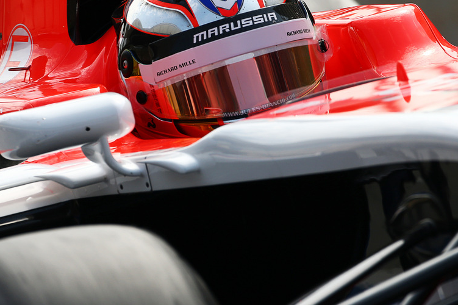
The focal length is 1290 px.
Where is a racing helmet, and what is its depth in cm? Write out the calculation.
Location: (215, 45)
Edges: (118, 61), (313, 30)
Size in the image = √((313 - 118)² + (61 - 30)²) = 197 px
Real size ≈ 28.9 cm
Distance = focal length × real size / size in the image = 1290 × 28.9 / 197 = 189.2 cm
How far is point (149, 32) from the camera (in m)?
1.909
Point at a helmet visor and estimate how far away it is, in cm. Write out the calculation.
Location: (241, 84)
Edges: (149, 108), (322, 62)
Size in the image = √((322 - 149)² + (108 - 62)²) = 179 px
Real size ≈ 25.7 cm
Distance = focal length × real size / size in the image = 1290 × 25.7 / 179 = 185.2 cm
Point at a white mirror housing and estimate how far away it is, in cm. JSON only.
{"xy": [63, 125], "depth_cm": 150.3}
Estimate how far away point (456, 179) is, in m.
1.354
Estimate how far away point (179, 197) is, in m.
1.576
